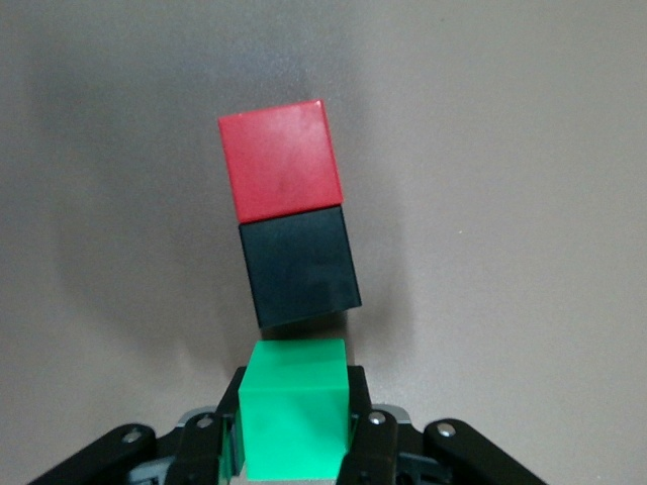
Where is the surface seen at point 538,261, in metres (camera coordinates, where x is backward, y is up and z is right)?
(-0.171, -0.008, 0.093)

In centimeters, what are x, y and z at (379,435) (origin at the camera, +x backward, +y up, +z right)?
(-10.7, -5.3, 1.5)

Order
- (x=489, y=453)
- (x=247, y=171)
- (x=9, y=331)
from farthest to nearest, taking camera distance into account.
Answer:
1. (x=9, y=331)
2. (x=247, y=171)
3. (x=489, y=453)

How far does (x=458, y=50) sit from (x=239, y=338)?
153 millimetres

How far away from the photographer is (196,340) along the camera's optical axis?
15.9cm

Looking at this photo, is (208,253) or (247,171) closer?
(247,171)

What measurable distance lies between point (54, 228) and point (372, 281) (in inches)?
5.12

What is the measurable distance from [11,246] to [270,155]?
0.115 metres

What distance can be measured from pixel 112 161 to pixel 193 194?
0.034 meters

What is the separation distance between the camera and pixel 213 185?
159mm

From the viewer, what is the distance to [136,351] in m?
0.158

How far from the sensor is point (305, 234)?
125 mm

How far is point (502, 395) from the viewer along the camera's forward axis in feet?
0.557

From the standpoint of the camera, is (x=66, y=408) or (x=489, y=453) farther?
(x=66, y=408)

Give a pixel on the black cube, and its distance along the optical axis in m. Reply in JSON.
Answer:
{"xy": [301, 264], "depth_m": 0.125}

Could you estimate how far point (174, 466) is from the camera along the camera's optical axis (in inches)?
3.52

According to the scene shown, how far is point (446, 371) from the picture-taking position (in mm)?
168

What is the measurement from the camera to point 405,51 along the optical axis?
0.537 ft

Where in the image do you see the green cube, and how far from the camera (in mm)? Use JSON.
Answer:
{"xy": [299, 420], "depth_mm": 120}

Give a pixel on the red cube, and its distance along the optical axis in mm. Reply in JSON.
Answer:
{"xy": [280, 160], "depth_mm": 123}
